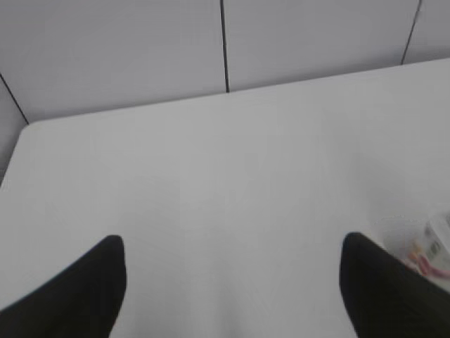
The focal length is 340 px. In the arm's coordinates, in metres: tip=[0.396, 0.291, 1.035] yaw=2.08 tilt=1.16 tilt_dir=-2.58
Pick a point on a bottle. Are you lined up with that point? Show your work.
Bottle: at (435, 247)
Where the gripper would land, going straight down: below the image
Error right in the image ≈ 0.179 m
Error up in the image ≈ 0.122 m
Image right, in the arm's axes = (cos(yaw), sin(yaw)) = (cos(2.08), sin(2.08)) = (-0.487, 0.873)
Image up, in the arm's axes = (-sin(yaw), cos(yaw)) = (-0.873, -0.487)
Move = error right × image right + error up × image up = 0.179 × (-0.487, 0.873) + 0.122 × (-0.873, -0.487) = (-0.194, 0.097) m
New position = tip + move = (0.396, 0.291) + (-0.194, 0.097) = (0.202, 0.388) m
Distance to move = √((-0.194)² + 0.097²) = 0.217 m
Lined up (within 0.02 m)? 0.217 ≥ 0.02, so no
